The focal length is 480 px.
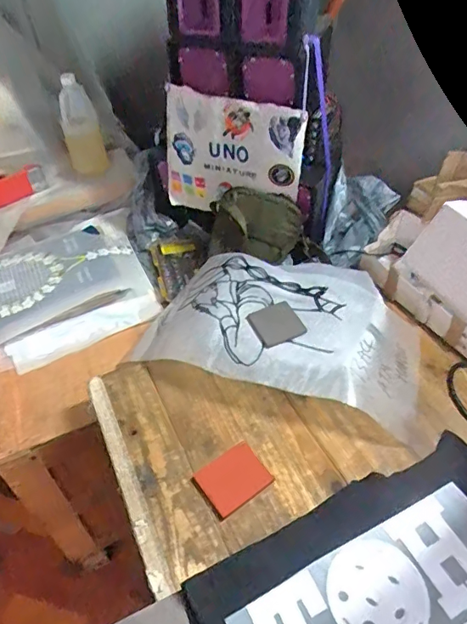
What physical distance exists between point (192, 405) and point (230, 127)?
0.527m

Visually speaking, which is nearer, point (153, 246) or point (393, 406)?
point (393, 406)

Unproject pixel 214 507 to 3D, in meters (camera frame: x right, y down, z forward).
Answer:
(-0.027, 0.270, 0.660)

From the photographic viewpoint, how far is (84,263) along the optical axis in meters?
1.065

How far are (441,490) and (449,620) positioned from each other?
127 mm

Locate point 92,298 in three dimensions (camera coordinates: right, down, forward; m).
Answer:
(-0.306, -0.029, 1.031)

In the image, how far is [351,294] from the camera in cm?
84.5

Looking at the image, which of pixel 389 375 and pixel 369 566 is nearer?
pixel 369 566

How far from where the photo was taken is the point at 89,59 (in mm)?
1586

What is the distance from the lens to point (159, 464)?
27.92 inches

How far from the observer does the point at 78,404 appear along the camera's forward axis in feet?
2.832

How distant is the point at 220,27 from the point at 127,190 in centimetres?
48.2

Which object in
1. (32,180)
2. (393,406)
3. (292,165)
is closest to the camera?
(393,406)

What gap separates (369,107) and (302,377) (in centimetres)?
74.3

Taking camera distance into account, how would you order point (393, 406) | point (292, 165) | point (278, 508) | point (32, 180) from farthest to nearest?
point (32, 180)
point (292, 165)
point (393, 406)
point (278, 508)

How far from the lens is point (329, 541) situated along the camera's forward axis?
0.501m

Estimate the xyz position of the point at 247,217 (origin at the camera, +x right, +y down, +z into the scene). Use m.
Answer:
(0.029, -0.197, 0.990)

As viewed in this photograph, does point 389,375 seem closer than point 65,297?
Yes

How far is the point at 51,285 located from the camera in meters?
1.030

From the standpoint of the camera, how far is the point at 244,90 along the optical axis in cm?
87.2

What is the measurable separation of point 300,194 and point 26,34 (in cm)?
86.9

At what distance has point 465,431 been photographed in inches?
29.06

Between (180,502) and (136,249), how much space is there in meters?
0.640
